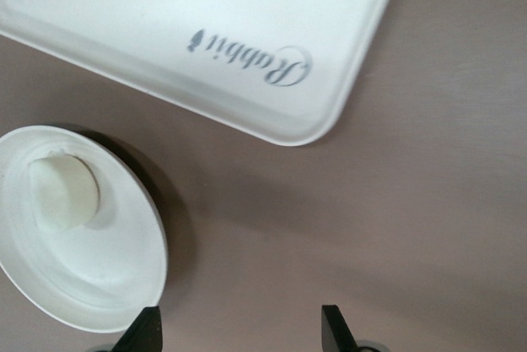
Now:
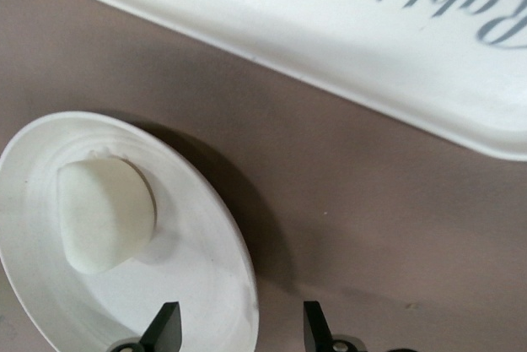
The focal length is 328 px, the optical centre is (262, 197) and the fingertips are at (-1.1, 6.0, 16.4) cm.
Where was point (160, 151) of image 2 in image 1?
[99, 150]
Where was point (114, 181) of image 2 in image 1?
[68, 171]
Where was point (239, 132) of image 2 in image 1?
[148, 136]
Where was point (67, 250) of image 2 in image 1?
[36, 217]
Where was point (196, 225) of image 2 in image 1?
[127, 199]
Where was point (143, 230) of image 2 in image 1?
[91, 204]
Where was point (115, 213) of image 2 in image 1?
[69, 191]
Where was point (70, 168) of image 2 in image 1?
[36, 163]
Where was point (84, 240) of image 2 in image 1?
[48, 210]
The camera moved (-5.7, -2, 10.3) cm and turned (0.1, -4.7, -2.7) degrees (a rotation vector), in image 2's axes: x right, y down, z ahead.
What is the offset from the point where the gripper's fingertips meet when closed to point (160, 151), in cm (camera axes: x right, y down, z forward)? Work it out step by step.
Same point in image 1: (99, 150)
Lens distortion: small, but the parallax is too slight for a reliable depth
Estimated depth ≈ 17.6 cm
Right of the camera = (x - centre x) · depth / focal length = (160 - 262) · 17.6 / 328 = -5.5 cm
Down from the camera = (y - centre y) · depth / focal length = (151 - 197) · 17.6 / 328 = -2.5 cm
Offset = (right, down, depth) - fingertips = (-5.5, -2.5, 17.6) - (-1.1, 6.0, 16.4) = (-4.4, -8.5, 1.2) cm
Between the fingers? no
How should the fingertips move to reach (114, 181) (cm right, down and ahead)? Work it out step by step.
Same point in image 1: (68, 171)
Lens distortion: small, but the parallax is too slight for a reliable depth
Estimated depth ≈ 17.8 cm
Right of the camera = (x - centre x) · depth / focal length = (114 - 262) · 17.8 / 328 = -8.0 cm
Down from the camera = (y - centre y) · depth / focal length = (181 - 197) · 17.8 / 328 = -0.9 cm
Offset = (right, down, depth) - fingertips = (-8.0, -0.9, 17.8) - (-1.1, 6.0, 16.4) = (-6.9, -6.9, 1.4) cm
Between the fingers? no
